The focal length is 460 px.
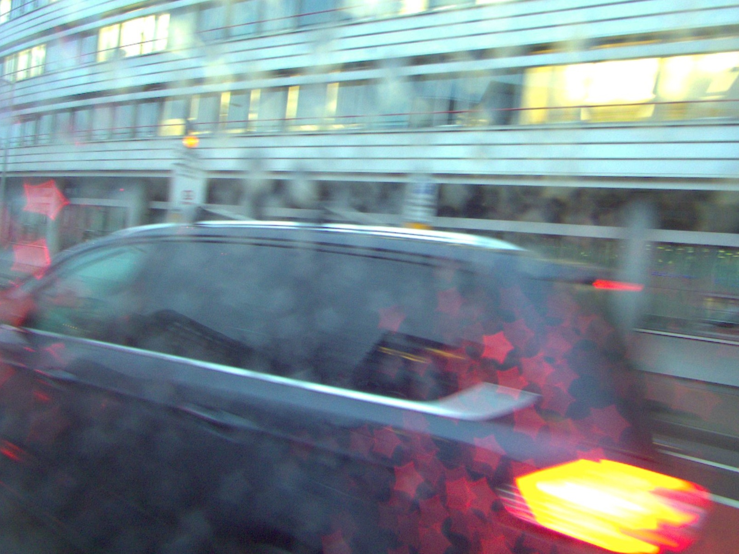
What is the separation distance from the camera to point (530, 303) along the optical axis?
1.30 m

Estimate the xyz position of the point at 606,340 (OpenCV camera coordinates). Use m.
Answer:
(0.61, 0.16, 1.20)

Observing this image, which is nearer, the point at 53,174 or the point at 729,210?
the point at 729,210

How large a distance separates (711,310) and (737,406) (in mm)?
3031

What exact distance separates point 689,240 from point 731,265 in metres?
1.15

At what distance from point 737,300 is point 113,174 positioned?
1669 centimetres

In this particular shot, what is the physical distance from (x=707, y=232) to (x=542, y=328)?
12735 mm

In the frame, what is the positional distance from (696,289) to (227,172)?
527 inches

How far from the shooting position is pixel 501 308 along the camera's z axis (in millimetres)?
1440

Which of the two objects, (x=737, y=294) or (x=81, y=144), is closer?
(x=737, y=294)

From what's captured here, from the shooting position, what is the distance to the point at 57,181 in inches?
831

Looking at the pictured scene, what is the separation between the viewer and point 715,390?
10.6 metres

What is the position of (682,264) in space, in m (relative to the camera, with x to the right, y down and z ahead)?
(7.88, -0.30, 11.92)

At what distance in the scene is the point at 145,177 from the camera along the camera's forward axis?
1340cm

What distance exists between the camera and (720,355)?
36.0 ft

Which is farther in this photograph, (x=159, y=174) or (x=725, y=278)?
(x=159, y=174)

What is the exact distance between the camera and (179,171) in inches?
538

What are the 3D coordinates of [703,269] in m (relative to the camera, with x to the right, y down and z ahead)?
(8.20, -0.17, 11.65)

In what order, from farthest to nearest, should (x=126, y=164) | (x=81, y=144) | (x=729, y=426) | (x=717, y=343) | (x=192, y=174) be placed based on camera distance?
(x=81, y=144), (x=192, y=174), (x=126, y=164), (x=717, y=343), (x=729, y=426)

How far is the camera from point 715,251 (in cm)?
1163

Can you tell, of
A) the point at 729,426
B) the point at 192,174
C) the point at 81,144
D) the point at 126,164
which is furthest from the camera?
the point at 81,144

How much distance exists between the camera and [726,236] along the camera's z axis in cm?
1126

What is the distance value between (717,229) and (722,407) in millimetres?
4663
